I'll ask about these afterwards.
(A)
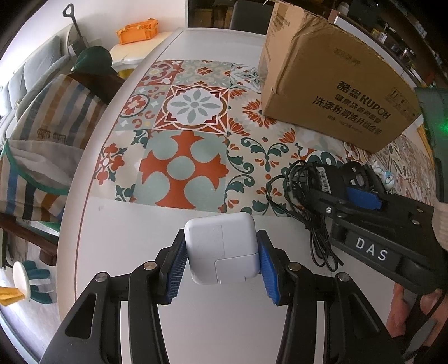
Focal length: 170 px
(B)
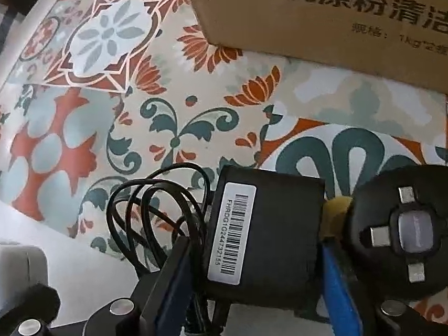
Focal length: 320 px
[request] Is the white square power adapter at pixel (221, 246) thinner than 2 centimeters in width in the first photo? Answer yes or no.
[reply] no
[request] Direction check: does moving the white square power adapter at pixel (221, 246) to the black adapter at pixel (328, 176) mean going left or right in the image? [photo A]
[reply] right
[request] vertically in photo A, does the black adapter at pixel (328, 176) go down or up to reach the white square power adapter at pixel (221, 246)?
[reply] down
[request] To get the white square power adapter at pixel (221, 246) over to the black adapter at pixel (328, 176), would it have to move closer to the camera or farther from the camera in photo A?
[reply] farther
